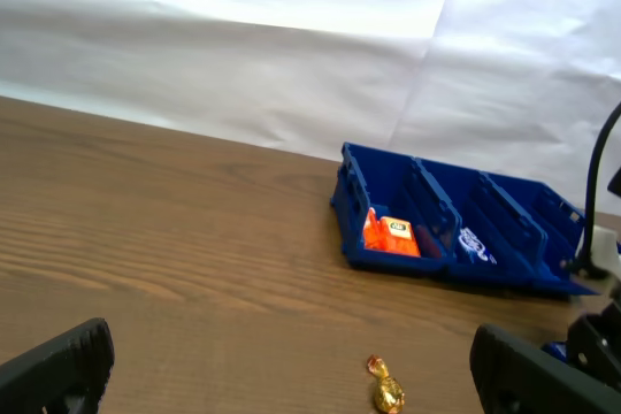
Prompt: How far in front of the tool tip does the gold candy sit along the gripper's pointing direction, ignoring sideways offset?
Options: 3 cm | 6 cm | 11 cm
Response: 11 cm

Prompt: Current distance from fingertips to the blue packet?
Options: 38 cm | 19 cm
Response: 38 cm

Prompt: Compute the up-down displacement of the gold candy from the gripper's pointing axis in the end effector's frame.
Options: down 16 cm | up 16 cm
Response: down 16 cm

